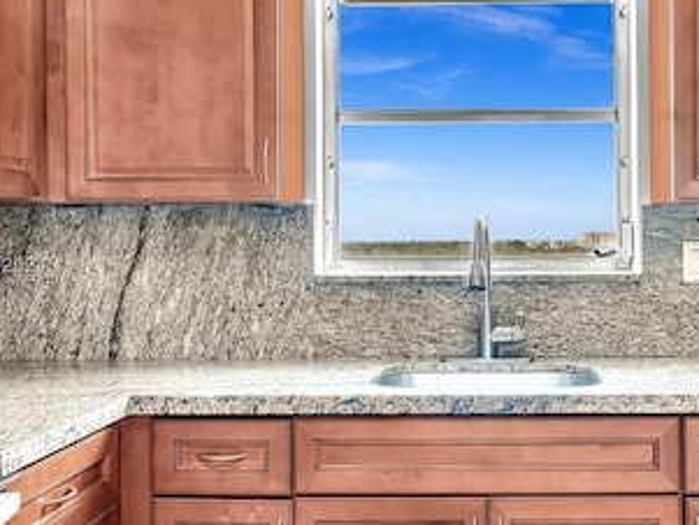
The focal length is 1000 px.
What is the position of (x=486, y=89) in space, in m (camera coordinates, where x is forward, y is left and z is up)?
(2.81, -0.39, 0.49)

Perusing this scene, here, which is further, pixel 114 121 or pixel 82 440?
pixel 114 121

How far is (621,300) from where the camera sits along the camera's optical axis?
2.68 m

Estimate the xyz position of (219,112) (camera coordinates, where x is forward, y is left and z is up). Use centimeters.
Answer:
(249, 31, 36)

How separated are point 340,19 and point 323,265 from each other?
702mm

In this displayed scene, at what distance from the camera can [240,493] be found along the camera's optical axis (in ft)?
7.01

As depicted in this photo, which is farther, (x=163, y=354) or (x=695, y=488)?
(x=163, y=354)

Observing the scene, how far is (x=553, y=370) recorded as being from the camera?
8.34ft

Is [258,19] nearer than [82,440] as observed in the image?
No

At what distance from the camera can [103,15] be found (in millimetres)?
2540

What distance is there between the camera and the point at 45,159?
257 cm

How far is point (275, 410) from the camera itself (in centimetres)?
212

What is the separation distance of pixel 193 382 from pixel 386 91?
1.02 metres

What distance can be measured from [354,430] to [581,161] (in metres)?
1.15

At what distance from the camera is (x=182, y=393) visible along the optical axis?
7.09 ft

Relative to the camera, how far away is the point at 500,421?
80.6 inches

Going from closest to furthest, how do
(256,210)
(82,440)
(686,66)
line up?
(82,440)
(686,66)
(256,210)

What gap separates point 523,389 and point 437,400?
0.60 meters

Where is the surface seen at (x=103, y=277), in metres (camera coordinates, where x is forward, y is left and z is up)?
(2.87, 0.67, -0.04)

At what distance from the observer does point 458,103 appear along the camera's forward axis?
282 cm

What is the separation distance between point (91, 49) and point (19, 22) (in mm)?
168

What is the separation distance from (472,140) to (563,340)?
24.6 inches

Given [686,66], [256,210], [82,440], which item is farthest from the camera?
[256,210]
